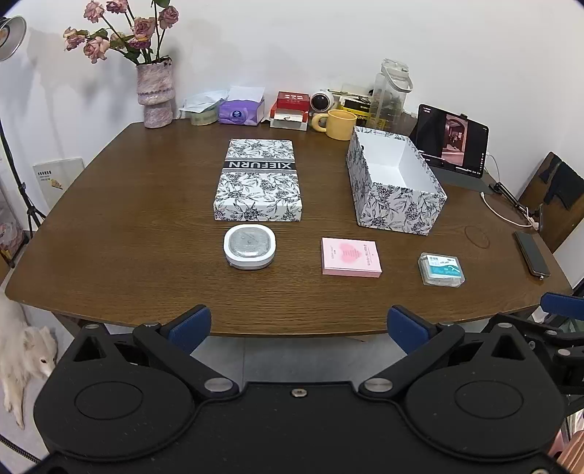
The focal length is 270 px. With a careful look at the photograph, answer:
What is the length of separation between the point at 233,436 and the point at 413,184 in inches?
25.66

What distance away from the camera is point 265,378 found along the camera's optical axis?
0.97 meters

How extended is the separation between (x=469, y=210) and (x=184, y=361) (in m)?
0.74

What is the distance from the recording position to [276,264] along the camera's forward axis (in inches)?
16.83

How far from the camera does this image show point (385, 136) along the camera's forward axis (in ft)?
2.10

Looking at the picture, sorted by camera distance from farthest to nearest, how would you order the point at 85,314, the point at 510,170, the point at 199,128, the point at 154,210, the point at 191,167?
the point at 510,170, the point at 199,128, the point at 191,167, the point at 154,210, the point at 85,314

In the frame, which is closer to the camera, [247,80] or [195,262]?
[195,262]

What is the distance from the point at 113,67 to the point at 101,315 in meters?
0.93

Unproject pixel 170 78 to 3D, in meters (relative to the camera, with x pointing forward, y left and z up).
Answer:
(0.704, 0.413, 0.545)

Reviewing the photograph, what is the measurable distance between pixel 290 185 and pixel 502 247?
53.2cm

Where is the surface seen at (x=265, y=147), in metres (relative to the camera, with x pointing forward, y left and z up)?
(0.624, 0.072, 0.230)

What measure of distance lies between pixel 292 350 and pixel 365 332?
78.0 centimetres

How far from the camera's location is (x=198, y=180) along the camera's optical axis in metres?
0.57

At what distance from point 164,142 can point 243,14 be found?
1.615 feet

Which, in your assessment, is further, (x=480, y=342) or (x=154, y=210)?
(x=154, y=210)

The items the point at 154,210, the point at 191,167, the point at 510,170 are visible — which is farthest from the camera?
the point at 510,170

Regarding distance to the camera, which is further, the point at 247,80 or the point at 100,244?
the point at 247,80

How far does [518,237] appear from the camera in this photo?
55.1 centimetres

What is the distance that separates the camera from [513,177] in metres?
1.06

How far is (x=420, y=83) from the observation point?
2.602 feet

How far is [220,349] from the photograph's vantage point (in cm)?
103.5

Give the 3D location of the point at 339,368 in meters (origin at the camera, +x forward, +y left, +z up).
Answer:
(1.029, -0.181, -0.518)

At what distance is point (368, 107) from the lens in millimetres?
795
